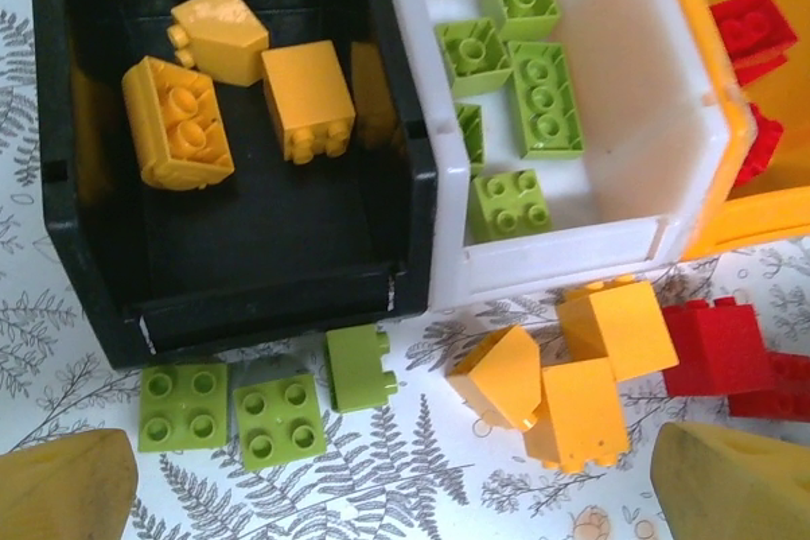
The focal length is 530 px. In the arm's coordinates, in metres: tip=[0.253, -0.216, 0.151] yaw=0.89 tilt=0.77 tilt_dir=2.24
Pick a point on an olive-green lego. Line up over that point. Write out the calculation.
Olive-green lego: pixel (362, 385)
Spot straight below the gripper: (330, 433)
Offset right in the image ~ 0.010 m
Offset up in the image ~ 0.017 m
Image right, in the arm's axes = (cos(yaw), sin(yaw)) = (cos(0.89), sin(0.89)) = (0.629, 0.777)
Image up, in the arm's axes = (-sin(yaw), cos(yaw)) = (-0.777, 0.629)
Move = offset right * image right + offset up * image up = 0.010 * (0.629, 0.777) + 0.017 * (-0.777, 0.629) = (-0.007, 0.018) m
New position = tip + move = (0.253, -0.216) + (-0.007, 0.018) = (0.246, -0.198) m
Length of the move = sqrt((-0.007)**2 + 0.018**2) = 0.019 m
Lined up already (within 0.02 m)? 0.019 < 0.02, so yes
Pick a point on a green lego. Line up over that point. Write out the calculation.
Green lego: pixel (279, 419)
Spot straight below the gripper: (330, 433)
Offset right in the image ~ -0.020 m
Offset up in the image ~ 0.006 m
Image right, in the arm's axes = (cos(yaw), sin(yaw)) = (cos(0.89), sin(0.89)) = (0.629, 0.777)
Image up, in the arm's axes = (-sin(yaw), cos(yaw)) = (-0.777, 0.629)
Move = offset right * image right + offset up * image up = -0.020 * (0.629, 0.777) + 0.006 * (-0.777, 0.629) = (-0.017, -0.012) m
New position = tip + move = (0.253, -0.216) + (-0.017, -0.012) = (0.236, -0.228) m
Length of the move = sqrt((-0.017)**2 + (-0.012)**2) = 0.021 m
Lined up already (within 0.02 m)? 0.021 >= 0.02, so no
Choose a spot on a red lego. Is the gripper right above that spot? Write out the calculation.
Red lego: pixel (719, 344)
Spot straight below the gripper: (330, 433)
Offset right in the image ~ 0.169 m
Offset up in the image ~ 0.034 m
Image right, in the arm's axes = (cos(yaw), sin(yaw)) = (cos(0.89), sin(0.89)) = (0.629, 0.777)
Image up, in the arm's axes = (-sin(yaw), cos(yaw)) = (-0.777, 0.629)
Move = offset right * image right + offset up * image up = 0.169 * (0.629, 0.777) + 0.034 * (-0.777, 0.629) = (0.080, 0.153) m
New position = tip + move = (0.253, -0.216) + (0.080, 0.153) = (0.333, -0.063) m
Length of the move = sqrt(0.080**2 + 0.153**2) = 0.173 m
Lined up (within 0.02 m)? 0.173 >= 0.02, so no
